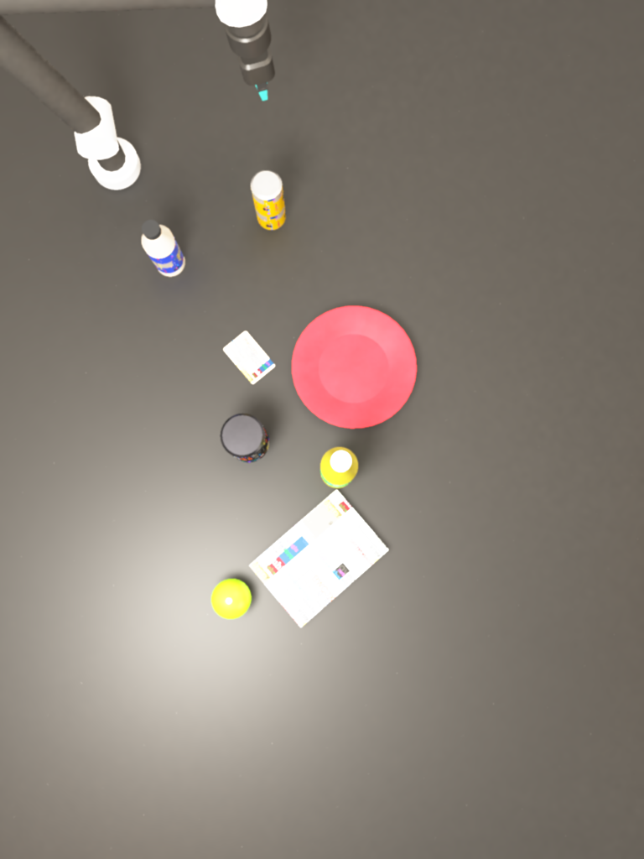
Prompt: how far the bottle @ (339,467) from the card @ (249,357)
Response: approximately 0.35 m

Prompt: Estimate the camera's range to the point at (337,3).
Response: approximately 1.37 m

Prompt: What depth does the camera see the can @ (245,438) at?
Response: approximately 1.15 m

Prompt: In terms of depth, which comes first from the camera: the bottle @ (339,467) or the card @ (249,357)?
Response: the bottle

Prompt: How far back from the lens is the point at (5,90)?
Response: approximately 1.34 m

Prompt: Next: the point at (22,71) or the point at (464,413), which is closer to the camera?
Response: the point at (22,71)

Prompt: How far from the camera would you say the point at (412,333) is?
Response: approximately 1.28 m

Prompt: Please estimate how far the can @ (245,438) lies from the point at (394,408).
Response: approximately 0.28 m

